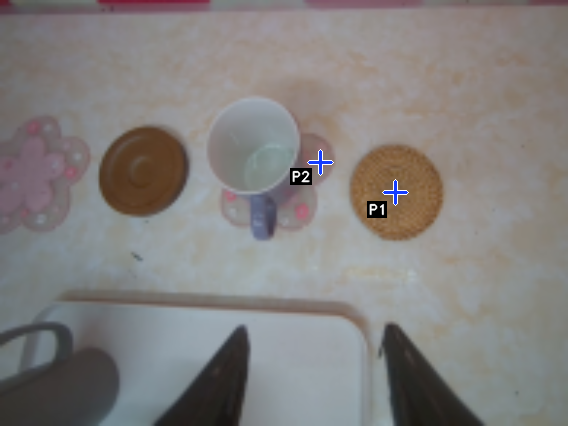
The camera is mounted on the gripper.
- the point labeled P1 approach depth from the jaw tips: 8.0 in.
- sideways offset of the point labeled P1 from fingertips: Right 3.8 in.
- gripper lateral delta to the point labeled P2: Right 0.3 in.
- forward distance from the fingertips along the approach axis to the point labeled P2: 9.1 in.
